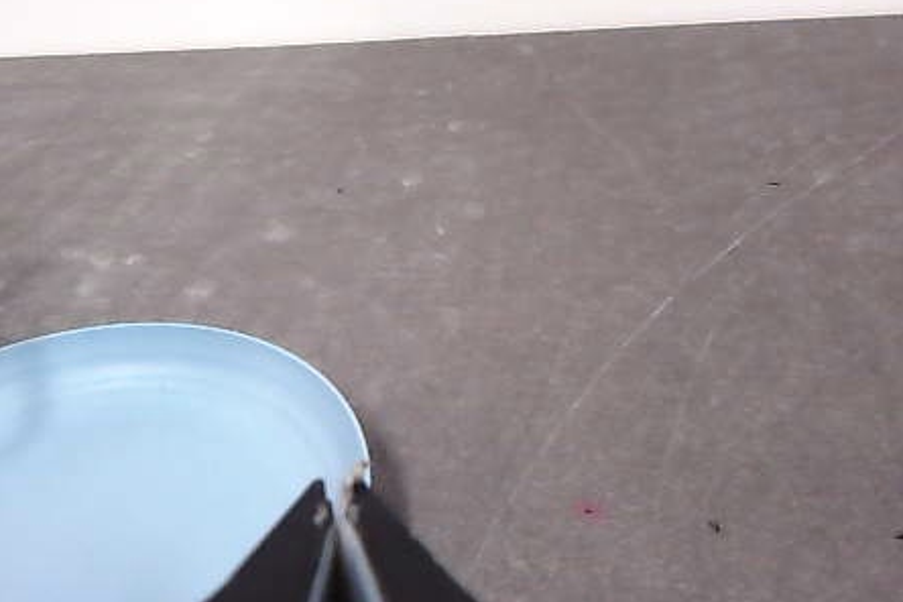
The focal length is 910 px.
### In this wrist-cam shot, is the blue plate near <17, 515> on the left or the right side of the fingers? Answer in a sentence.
With respect to the fingers, the blue plate near <17, 515> is located on the left.

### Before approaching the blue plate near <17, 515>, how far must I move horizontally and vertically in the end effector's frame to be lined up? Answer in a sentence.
To center the blue plate near <17, 515> on the tool axis, the gripper moves 10.9 cm left and 10.1 cm down.

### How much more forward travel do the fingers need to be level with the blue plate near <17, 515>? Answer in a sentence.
Along the tool axis, the blue plate near <17, 515> sits beyond the tool tip by 15.4 cm.

